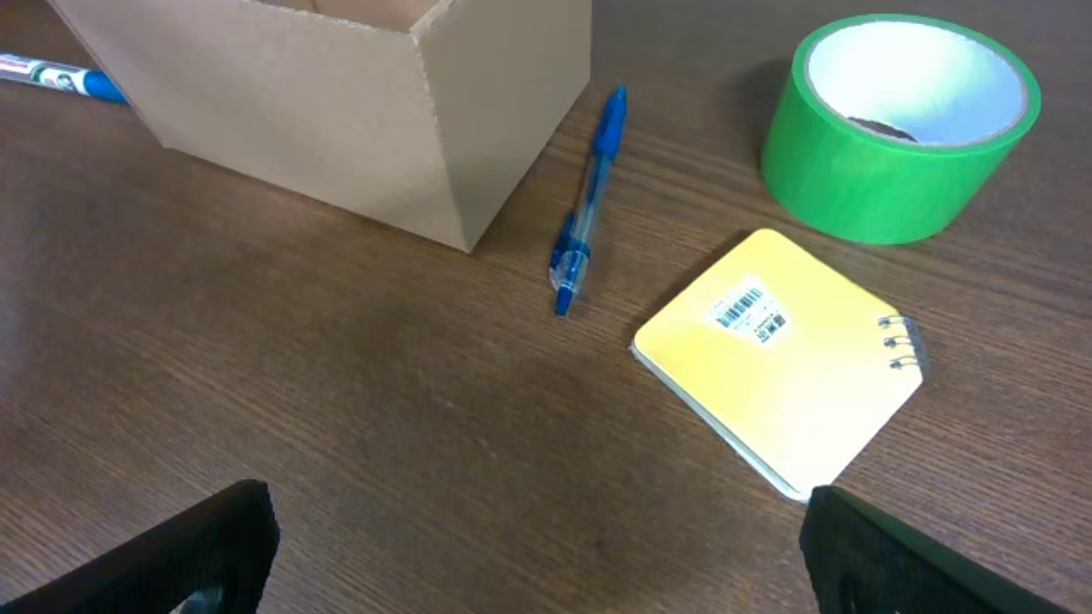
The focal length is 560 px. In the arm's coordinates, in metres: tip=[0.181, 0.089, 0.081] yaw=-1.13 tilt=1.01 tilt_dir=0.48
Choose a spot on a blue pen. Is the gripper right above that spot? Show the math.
Blue pen: pixel (570, 256)
Going straight down, the gripper lands at: (559, 579)
Offset right in the picture ≈ 0.007 m
Offset up in the picture ≈ 0.120 m
Picture right, in the arm's axes = (cos(yaw), sin(yaw)) = (cos(-1.13), sin(-1.13)) = (0.427, -0.904)
Picture up, in the arm's axes = (-sin(yaw), cos(yaw)) = (0.904, 0.427)
Move = offset right · picture right + offset up · picture up = 0.007 · (0.427, -0.904) + 0.120 · (0.904, 0.427) = (0.111, 0.045) m
New position = tip + move = (0.181, 0.089) + (0.111, 0.045) = (0.292, 0.134) m
Length of the move = √(0.111² + 0.045²) = 0.120 m
Lined up (within 0.02 m)? 0.120 ≥ 0.02, so no
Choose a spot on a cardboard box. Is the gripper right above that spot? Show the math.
Cardboard box: pixel (384, 103)
Going straight down, the gripper lands at: (559, 579)
Offset right in the picture ≈ -0.054 m
Offset up in the picture ≈ 0.136 m
Picture right, in the arm's axes = (cos(yaw), sin(yaw)) = (cos(-1.13), sin(-1.13)) = (0.427, -0.904)
Picture up, in the arm's axes = (-sin(yaw), cos(yaw)) = (0.904, 0.427)
Move = offset right · picture right + offset up · picture up = -0.054 · (0.427, -0.904) + 0.136 · (0.904, 0.427) = (0.100, 0.107) m
New position = tip + move = (0.181, 0.089) + (0.100, 0.107) = (0.281, 0.196) m
Length of the move = √(0.100² + 0.107²) = 0.146 m
Lined up (within 0.02 m)? 0.146 ≥ 0.02, so no
